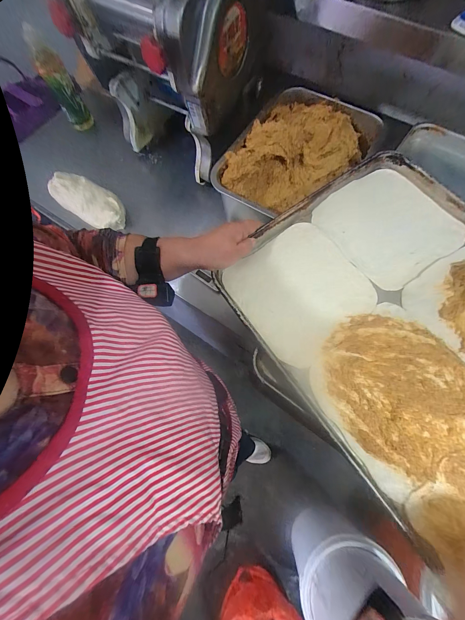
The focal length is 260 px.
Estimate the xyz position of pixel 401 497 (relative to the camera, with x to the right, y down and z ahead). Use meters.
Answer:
(0.204, 0.226, 0.316)

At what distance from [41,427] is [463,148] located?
0.756 meters

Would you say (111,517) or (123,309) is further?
(123,309)

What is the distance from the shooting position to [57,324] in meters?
0.209

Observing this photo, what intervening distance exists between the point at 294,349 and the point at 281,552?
113.9 cm

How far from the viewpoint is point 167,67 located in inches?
16.81

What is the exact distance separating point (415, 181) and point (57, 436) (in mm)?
605

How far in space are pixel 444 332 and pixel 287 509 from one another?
1.110 meters

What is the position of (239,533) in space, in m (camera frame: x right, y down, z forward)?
(0.031, 0.941, 1.104)

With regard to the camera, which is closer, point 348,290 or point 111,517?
point 111,517

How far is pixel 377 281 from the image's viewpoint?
0.406 metres

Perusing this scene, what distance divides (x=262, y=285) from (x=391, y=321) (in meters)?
0.196

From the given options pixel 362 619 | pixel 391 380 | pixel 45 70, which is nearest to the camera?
pixel 362 619

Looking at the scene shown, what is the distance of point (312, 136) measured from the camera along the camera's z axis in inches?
22.37

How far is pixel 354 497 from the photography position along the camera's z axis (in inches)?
42.19

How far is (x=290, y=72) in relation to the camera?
796mm

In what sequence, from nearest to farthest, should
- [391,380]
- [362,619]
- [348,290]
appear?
[362,619] < [391,380] < [348,290]

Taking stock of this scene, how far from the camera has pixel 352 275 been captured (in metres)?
0.412

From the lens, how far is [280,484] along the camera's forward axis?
1203mm

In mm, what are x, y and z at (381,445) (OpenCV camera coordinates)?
(191, 173, 336)

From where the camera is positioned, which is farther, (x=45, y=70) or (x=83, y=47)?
(x=45, y=70)

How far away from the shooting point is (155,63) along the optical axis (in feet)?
1.402

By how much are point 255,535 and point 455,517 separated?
104.4cm
